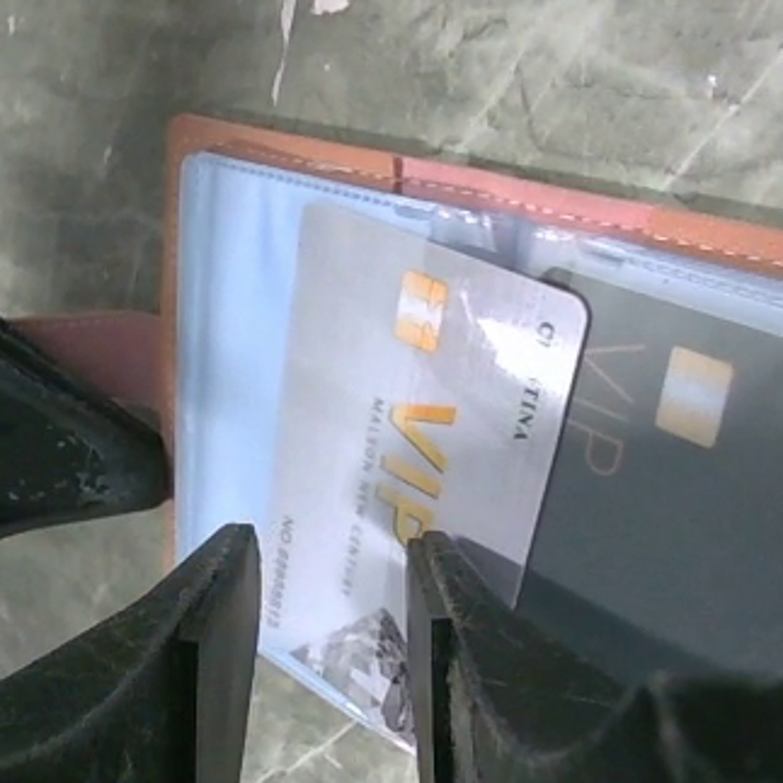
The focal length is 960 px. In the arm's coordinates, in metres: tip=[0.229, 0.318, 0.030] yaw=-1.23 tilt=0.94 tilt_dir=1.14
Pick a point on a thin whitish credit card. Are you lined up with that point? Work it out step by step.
Thin whitish credit card: pixel (430, 357)
Where the gripper would land if it went straight down: (404, 516)
Gap right in the picture ≈ 0.004 m
Gap up in the picture ≈ 0.027 m
Picture right, in the arm's axes = (cos(yaw), sin(yaw)) = (cos(-1.23), sin(-1.23)) = (0.334, -0.942)
Picture up, in the arm's axes = (-sin(yaw), cos(yaw)) = (0.942, 0.334)
Move = gap right × picture right + gap up × picture up = 0.004 × (0.334, -0.942) + 0.027 × (0.942, 0.334) = (0.027, 0.005) m
Goal = tip + move = (0.229, 0.318) + (0.027, 0.005) = (0.256, 0.323) m
Length of the move = √(0.027² + 0.005²) = 0.027 m
Lined up (within 0.02 m)? 0.027 ≥ 0.02, so no
